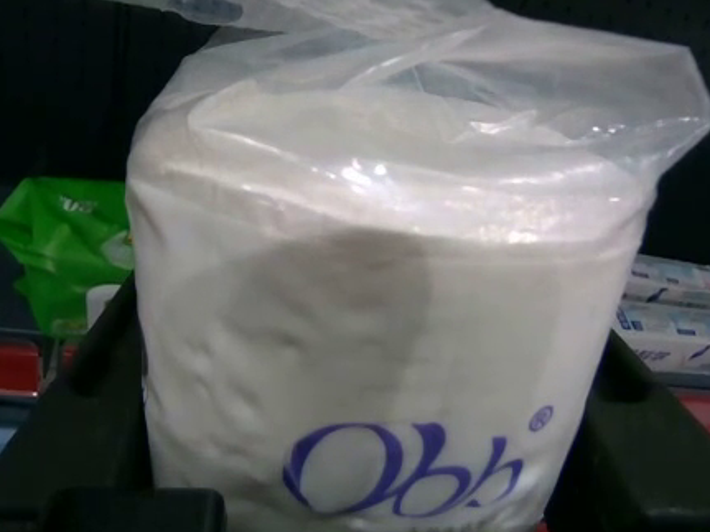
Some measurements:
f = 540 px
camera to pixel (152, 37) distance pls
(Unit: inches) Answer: Estimated at 18.6 in.
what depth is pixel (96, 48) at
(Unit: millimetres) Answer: The depth is 464 mm.
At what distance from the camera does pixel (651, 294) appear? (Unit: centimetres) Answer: Depth: 49.8 cm.
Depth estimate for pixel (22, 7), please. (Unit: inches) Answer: Somewhere near 16.9 in.
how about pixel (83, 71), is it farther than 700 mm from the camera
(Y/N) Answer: N
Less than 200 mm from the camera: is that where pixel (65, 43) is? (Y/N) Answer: N
